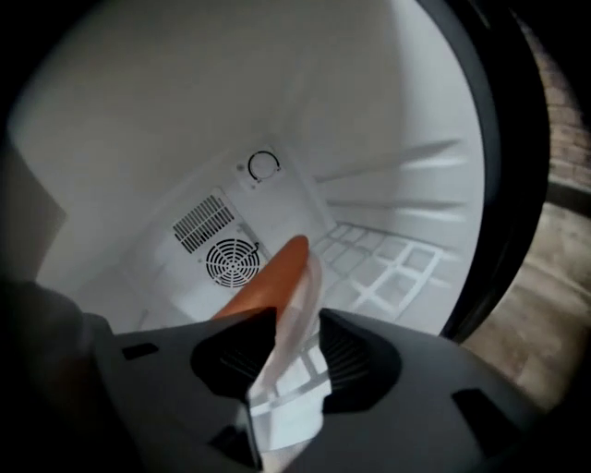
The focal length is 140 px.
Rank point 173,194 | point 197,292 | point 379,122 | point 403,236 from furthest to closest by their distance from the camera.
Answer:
1. point 197,292
2. point 173,194
3. point 403,236
4. point 379,122

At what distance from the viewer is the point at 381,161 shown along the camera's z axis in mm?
100

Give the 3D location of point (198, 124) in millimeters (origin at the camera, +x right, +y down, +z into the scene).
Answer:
(-111, -125, 111)

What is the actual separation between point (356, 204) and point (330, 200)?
50 millimetres

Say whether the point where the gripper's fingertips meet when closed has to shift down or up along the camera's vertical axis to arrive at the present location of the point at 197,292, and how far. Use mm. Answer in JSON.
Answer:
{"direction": "down", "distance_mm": 37}

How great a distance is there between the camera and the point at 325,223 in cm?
23.4

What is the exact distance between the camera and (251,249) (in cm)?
20.1

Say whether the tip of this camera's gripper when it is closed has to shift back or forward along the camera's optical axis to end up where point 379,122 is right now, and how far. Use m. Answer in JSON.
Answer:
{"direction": "back", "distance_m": 0.028}

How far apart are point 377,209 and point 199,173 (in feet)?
0.778

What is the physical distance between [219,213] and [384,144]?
0.676 feet

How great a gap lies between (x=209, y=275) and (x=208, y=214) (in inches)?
3.61

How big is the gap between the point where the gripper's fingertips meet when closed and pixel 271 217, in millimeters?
133

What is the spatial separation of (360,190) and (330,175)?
0.155 ft

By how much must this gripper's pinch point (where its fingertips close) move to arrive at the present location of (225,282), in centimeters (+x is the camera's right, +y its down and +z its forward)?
(-10.3, 1.8, 8.9)

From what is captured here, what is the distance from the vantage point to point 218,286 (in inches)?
7.65

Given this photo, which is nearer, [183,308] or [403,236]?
[403,236]

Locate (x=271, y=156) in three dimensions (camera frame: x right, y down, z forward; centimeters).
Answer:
(-3.8, -12.1, 19.4)

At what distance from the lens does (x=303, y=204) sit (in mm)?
219

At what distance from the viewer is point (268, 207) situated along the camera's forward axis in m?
0.203

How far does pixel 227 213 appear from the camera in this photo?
0.607 ft

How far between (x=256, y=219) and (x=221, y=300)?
145 millimetres

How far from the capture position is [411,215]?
0.105m

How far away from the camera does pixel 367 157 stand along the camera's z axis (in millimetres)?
111

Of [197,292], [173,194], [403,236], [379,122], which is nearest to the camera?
[379,122]

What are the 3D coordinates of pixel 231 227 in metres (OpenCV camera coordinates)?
(-0.094, -0.012, 0.189)

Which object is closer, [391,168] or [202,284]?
[391,168]

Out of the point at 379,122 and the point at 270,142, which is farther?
the point at 270,142
